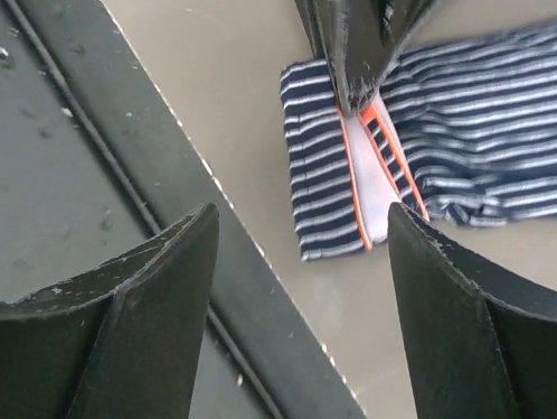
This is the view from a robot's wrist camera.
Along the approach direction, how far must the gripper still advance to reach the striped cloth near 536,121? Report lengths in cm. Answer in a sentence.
The forward distance from the fingertips along the tool axis to the striped cloth near 536,121 is 7.2 centimeters.

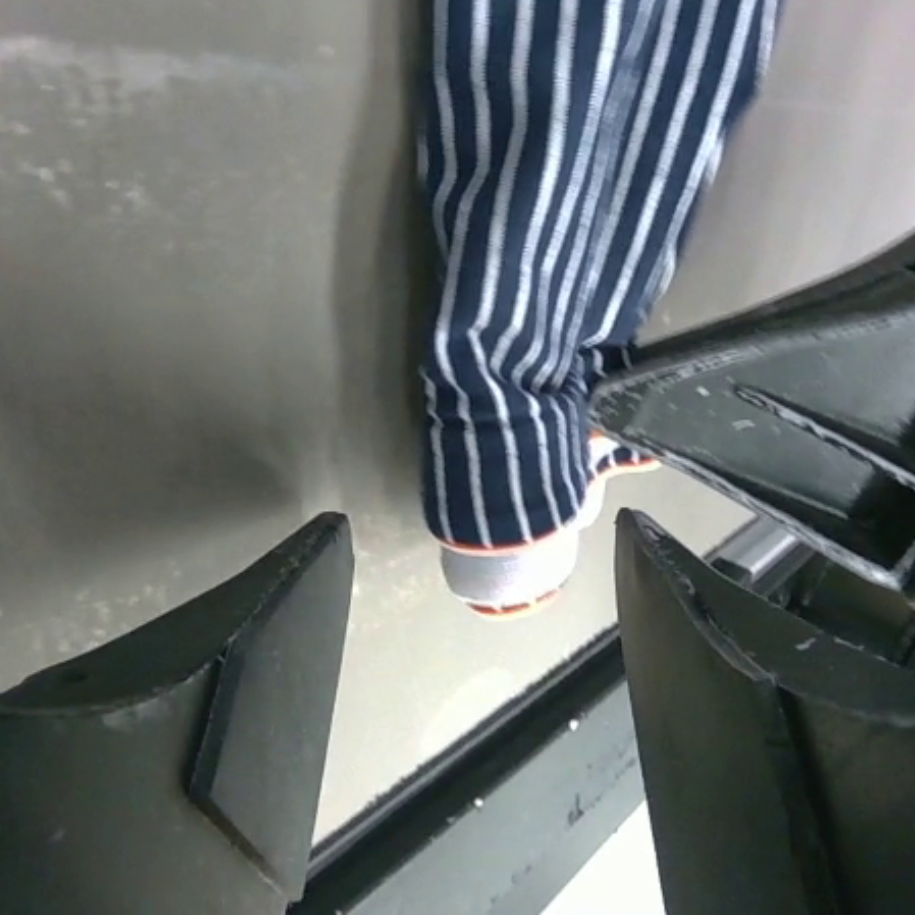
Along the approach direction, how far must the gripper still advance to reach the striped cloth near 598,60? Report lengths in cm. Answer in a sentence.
The forward distance from the fingertips along the tool axis to the striped cloth near 598,60 is 4.7 centimeters.

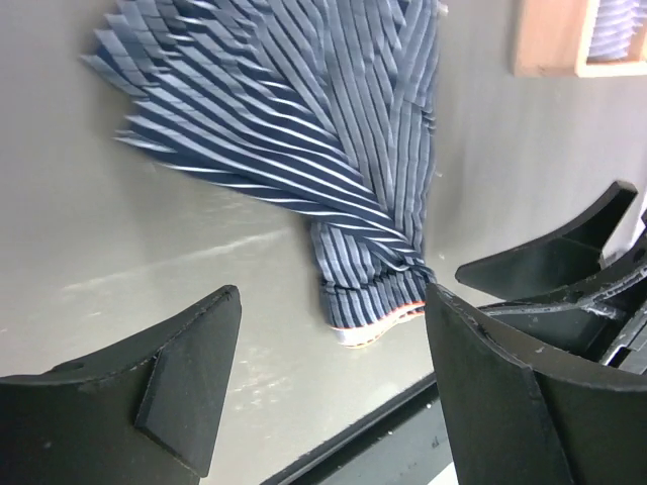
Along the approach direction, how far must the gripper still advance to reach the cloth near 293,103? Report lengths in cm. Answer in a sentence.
The forward distance from the fingertips along the tool axis to the cloth near 293,103 is 8.4 centimeters.

